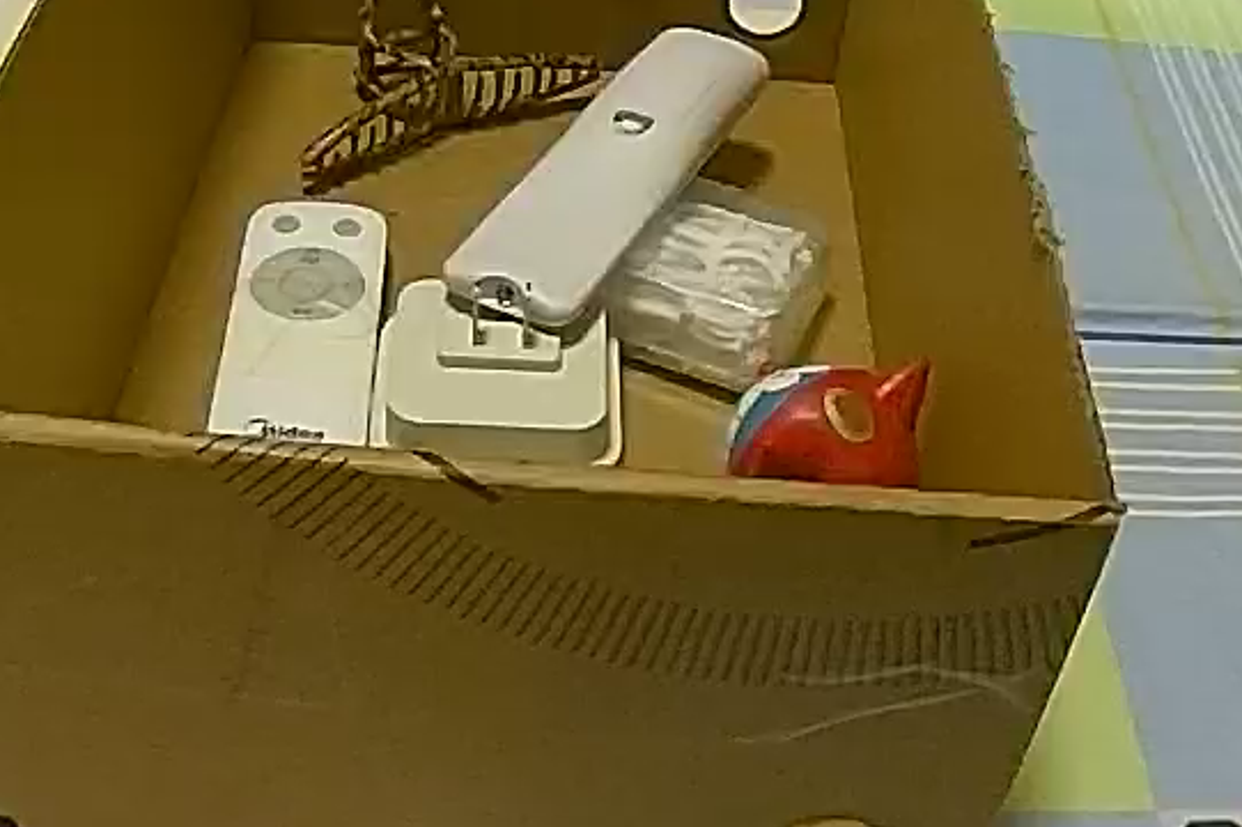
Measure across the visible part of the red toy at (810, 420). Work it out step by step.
Physical size ~ 4.0 cm
Opposite edges: (739, 416), (920, 427)
Size in pixels = sqrt((920 - 739)**2 + (427 - 416)**2) = 181 px
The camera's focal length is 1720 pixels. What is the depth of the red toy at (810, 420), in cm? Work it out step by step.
Depth = focal length * physical size / size in pixels = 1720 * 4.0 / 181 = 38.0 cm
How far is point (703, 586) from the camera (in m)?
0.28
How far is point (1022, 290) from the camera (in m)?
0.33
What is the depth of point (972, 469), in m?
0.36
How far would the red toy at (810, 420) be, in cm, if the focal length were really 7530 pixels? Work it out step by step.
Depth = focal length * physical size / size in pixels = 7530 * 4.0 / 181 = 166.4 cm
